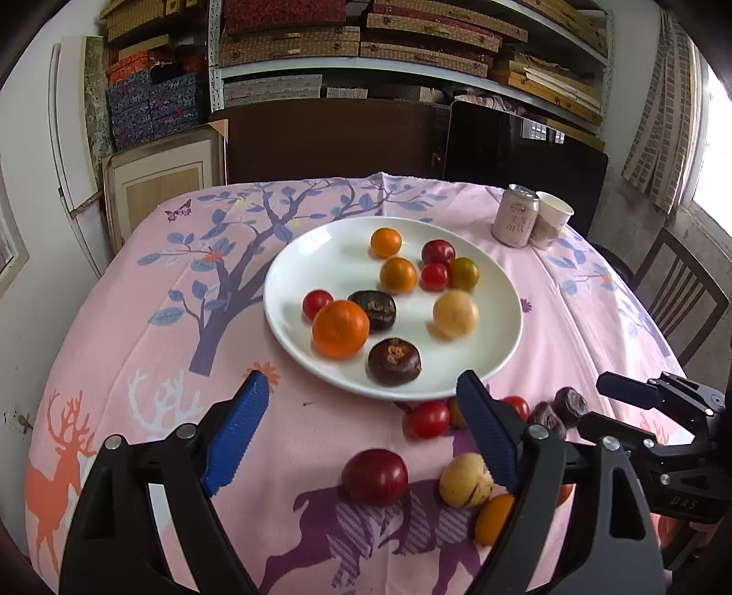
Which one is closer up, point (255, 443) or point (173, 237)?
[A] point (173, 237) [B] point (255, 443)
Answer: [B] point (255, 443)
Depth reading at point (156, 321)?
[A] 242.8 cm [B] 113.5 cm [C] 24.8 cm [D] 53.0 cm
Answer: [C] 24.8 cm
How far would I have to move to get from point (130, 383) to point (315, 305) in a straight line?
[A] 14.2 cm [B] 10.0 cm [C] 7.1 cm [D] 20.0 cm
Answer: [D] 20.0 cm
